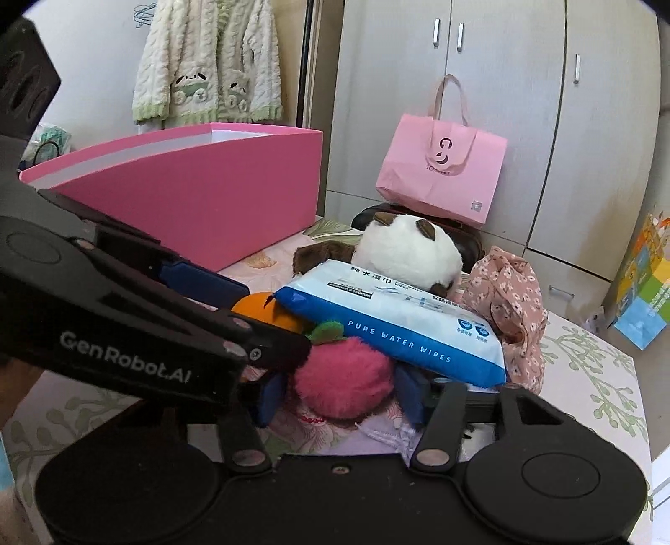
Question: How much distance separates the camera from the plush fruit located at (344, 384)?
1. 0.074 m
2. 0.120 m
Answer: 2

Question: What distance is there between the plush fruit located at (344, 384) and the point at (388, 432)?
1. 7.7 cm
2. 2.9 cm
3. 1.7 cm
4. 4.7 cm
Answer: 4

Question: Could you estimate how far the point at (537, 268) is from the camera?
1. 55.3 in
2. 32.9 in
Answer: 2

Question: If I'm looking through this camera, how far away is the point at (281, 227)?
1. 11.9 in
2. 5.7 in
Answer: 1

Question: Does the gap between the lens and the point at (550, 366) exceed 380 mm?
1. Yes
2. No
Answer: 2

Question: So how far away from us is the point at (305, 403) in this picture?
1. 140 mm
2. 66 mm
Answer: 1

